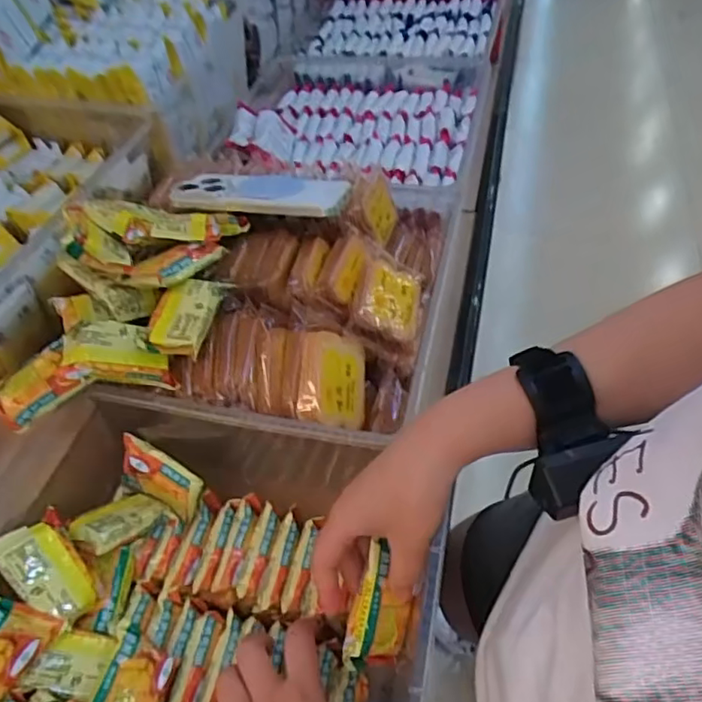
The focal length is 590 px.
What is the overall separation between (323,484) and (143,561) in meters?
0.162

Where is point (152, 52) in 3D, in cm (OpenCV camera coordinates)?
(-19.5, -29.4, 58.0)

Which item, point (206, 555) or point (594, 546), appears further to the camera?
point (206, 555)

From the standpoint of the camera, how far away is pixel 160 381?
447 mm

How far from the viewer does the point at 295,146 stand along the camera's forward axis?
0.738m

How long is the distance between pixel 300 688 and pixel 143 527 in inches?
6.96

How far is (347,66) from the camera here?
0.854 metres

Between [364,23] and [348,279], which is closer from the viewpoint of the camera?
[348,279]

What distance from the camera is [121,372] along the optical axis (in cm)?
42.8

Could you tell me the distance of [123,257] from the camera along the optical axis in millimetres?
448

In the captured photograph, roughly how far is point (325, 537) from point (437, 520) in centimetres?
7.3

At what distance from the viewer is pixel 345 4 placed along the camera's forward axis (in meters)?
1.014

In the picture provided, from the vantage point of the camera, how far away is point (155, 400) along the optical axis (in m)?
0.456

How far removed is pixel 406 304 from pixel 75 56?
0.416m

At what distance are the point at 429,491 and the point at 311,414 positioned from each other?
122 mm

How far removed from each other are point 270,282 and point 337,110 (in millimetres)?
411

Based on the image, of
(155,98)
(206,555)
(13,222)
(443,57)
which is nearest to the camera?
(206,555)

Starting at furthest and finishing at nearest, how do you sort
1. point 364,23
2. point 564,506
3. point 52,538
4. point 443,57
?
point 364,23 → point 443,57 → point 52,538 → point 564,506

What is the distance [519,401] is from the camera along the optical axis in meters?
0.344

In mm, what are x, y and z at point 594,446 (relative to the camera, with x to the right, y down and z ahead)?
(140, 55, 339)

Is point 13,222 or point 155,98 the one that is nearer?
point 13,222

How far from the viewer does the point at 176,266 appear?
0.450 m

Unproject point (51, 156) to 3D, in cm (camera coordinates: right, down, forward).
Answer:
(-31.2, -20.3, 61.5)
